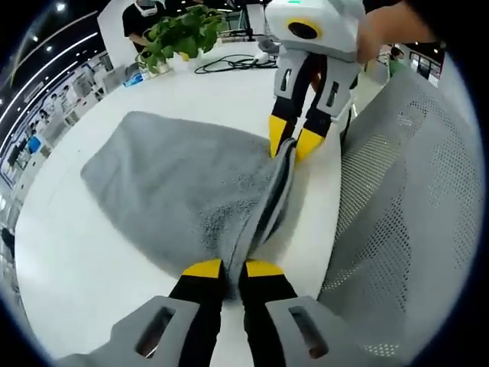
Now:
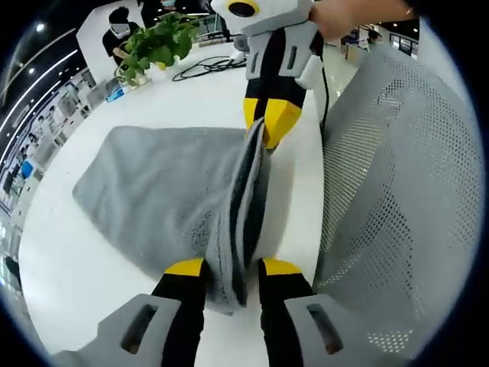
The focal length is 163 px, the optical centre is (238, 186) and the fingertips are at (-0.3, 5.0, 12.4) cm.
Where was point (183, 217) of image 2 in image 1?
[198, 210]
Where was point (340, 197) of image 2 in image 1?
[350, 205]
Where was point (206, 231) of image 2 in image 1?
[221, 226]
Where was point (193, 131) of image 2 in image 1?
[213, 128]
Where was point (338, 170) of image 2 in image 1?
[351, 179]
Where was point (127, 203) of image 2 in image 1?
[139, 190]
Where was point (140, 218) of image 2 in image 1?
[152, 206]
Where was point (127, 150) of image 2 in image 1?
[142, 136]
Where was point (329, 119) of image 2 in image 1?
[350, 132]
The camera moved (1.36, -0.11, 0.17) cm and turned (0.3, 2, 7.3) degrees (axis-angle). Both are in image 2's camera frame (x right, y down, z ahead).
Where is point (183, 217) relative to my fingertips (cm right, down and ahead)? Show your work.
Same point in image 1: (198, 210)
Lens distortion: too large to triangulate
Depth ≈ 14.1 cm
Right of the camera ≈ -5.1 cm
Down from the camera ≈ 2.9 cm
Offset = (right, down, depth) - fingertips = (-5.1, 2.9, 14.1) - (-0.3, 5.0, 12.4) = (-4.8, -2.1, 1.7) cm
Between the fingers? no
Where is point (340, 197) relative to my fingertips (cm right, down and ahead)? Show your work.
Same point in image 1: (350, 205)
Lens distortion: too large to triangulate
Depth ≈ 13.7 cm
Right of the camera ≈ 10.0 cm
Down from the camera ≈ 1.1 cm
Offset = (right, down, depth) - fingertips = (10.0, 1.1, 13.7) - (-0.3, 5.0, 12.4) = (10.3, -3.9, 1.3) cm
Between the fingers? no
